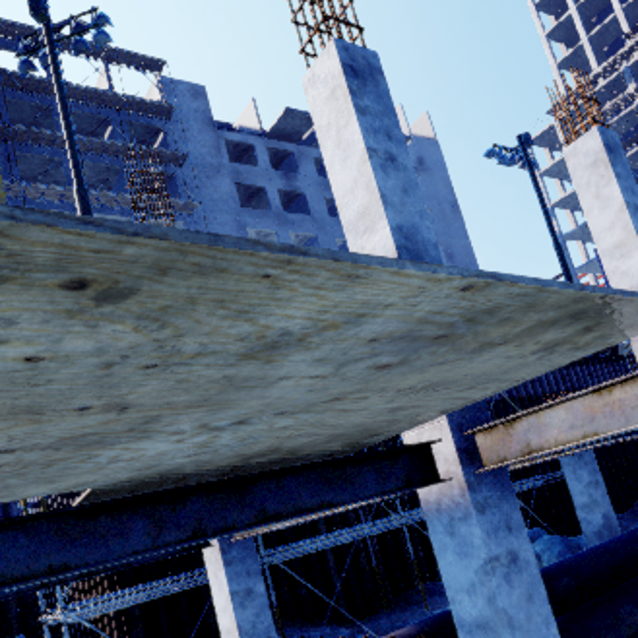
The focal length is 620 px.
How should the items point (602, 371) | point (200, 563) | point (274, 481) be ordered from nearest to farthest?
point (274, 481) → point (200, 563) → point (602, 371)

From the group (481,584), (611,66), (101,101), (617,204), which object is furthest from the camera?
(611,66)

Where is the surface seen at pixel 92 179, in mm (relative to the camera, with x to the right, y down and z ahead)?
(-16521, -9720, 47184)

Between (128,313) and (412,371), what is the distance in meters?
1.38

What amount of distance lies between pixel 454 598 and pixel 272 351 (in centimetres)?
463

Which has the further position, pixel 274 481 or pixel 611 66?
pixel 611 66

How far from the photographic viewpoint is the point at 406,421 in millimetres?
3723

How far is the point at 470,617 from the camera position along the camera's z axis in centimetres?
518

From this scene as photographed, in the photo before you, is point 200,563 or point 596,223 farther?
point 200,563

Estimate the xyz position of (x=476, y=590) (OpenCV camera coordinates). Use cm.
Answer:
(138, 239, 514)

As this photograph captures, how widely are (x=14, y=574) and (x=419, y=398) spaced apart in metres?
2.48

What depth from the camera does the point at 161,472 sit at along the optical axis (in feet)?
10.3

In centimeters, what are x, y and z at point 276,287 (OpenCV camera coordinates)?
(-8, -5, 124)

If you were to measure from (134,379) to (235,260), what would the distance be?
622mm

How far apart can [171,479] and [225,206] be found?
1861 inches

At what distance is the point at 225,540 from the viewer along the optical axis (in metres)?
9.01

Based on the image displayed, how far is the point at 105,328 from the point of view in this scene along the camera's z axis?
121 centimetres

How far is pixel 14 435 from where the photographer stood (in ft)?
5.77

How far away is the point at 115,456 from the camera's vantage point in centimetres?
244

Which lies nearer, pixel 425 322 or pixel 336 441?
pixel 425 322

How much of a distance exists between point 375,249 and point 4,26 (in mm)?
46847

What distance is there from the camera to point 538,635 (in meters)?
5.01

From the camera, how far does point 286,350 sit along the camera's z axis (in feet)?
5.43
